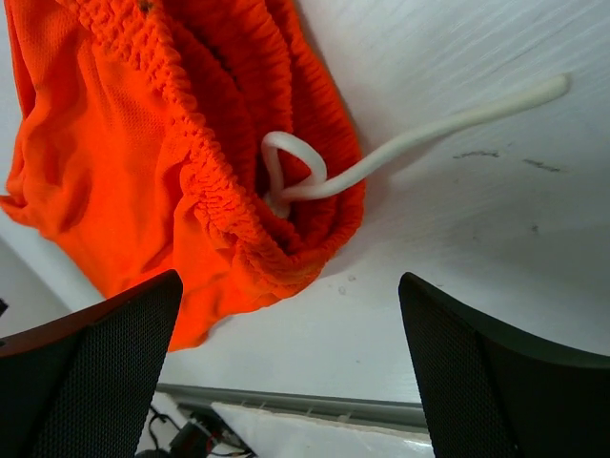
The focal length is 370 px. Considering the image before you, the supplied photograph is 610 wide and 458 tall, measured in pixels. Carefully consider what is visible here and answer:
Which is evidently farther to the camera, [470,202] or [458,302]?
[470,202]

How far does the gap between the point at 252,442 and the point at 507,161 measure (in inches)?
21.69

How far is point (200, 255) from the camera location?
0.236m

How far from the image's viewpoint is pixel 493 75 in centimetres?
11.8

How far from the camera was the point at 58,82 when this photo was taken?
205 mm

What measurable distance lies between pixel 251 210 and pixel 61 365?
0.082 metres

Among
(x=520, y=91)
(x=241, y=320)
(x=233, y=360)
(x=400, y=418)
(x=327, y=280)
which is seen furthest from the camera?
(x=233, y=360)

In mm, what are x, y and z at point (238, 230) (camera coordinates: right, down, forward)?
(-27, -2, 149)

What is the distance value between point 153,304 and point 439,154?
0.117 metres

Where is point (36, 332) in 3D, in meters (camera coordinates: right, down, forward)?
(-0.062, 0.022, 0.085)

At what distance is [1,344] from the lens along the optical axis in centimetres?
7.6

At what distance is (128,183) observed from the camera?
0.225m

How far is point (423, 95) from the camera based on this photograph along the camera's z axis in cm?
13.4

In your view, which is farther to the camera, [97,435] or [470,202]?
[470,202]

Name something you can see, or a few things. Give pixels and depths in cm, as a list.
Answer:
- bunched elastic waistband (219, 181): 14.1 cm
- white drawstring (410, 142): 14.3 cm

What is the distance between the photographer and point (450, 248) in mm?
165

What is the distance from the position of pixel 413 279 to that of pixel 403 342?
10.4 cm

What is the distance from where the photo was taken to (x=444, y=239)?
0.164 metres
